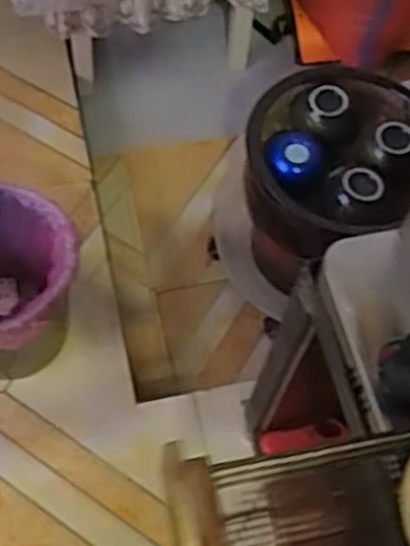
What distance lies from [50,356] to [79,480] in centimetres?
20.8

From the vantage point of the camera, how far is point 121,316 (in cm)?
147.6

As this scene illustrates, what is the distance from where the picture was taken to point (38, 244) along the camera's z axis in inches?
47.34

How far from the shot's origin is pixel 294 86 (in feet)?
4.191

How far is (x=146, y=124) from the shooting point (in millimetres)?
1695

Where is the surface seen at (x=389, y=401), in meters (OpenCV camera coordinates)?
(0.154, 0.105, 0.683)

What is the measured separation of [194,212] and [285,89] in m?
0.399

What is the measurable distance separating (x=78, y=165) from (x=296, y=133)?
19.36 inches

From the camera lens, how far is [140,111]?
1.722 metres

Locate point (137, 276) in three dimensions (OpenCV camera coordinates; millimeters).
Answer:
(-130, 4, 1490)

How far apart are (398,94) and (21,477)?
0.876 m

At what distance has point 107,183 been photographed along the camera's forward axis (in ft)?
5.308

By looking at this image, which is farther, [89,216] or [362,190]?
[89,216]

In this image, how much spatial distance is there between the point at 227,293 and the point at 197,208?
196mm

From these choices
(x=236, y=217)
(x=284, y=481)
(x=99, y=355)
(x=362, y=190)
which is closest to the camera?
(x=284, y=481)

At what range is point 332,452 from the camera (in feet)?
2.003

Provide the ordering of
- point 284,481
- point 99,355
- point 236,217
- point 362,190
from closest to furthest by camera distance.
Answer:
point 284,481
point 362,190
point 99,355
point 236,217

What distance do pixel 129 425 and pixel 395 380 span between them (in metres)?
0.703

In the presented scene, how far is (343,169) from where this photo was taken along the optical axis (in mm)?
1191

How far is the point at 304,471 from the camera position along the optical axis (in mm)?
602

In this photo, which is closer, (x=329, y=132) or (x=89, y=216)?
(x=329, y=132)

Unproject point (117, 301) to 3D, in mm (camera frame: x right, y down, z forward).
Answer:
(-167, 51, 1475)
